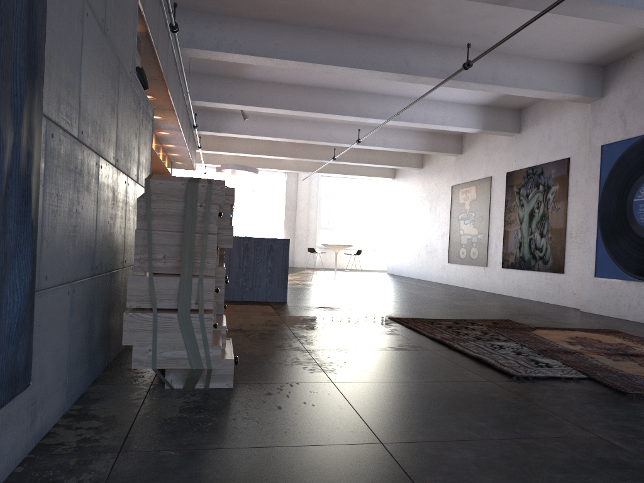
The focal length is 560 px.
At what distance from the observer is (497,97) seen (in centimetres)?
1095

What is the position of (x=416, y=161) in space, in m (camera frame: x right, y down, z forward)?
(2.22, -2.89, 17.44)

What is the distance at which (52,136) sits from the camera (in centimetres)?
230

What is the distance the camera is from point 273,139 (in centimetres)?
1378

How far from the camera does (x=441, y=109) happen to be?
11425 millimetres

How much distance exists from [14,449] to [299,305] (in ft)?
19.7

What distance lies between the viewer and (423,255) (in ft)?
56.1

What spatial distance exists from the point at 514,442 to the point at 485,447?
0.18 m

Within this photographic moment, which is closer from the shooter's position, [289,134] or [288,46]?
[288,46]

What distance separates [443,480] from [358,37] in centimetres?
716

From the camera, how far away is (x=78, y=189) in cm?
278

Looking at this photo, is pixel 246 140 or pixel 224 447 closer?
pixel 224 447

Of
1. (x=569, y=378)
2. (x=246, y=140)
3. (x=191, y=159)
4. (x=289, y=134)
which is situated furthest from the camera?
(x=246, y=140)

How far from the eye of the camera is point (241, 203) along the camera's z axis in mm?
21798

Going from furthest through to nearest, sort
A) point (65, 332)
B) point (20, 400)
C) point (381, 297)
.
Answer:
point (381, 297) > point (65, 332) > point (20, 400)

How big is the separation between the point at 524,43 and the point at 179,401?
7327 millimetres

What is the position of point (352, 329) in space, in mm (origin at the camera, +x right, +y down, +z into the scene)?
(73, 808, 5953)

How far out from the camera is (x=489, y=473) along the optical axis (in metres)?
2.21

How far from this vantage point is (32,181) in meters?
1.93

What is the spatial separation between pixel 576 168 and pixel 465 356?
651 centimetres

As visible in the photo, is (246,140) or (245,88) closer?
(245,88)

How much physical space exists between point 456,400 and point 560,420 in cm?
58

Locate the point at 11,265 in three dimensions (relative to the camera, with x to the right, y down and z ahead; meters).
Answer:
(-1.08, 0.04, 1.80)
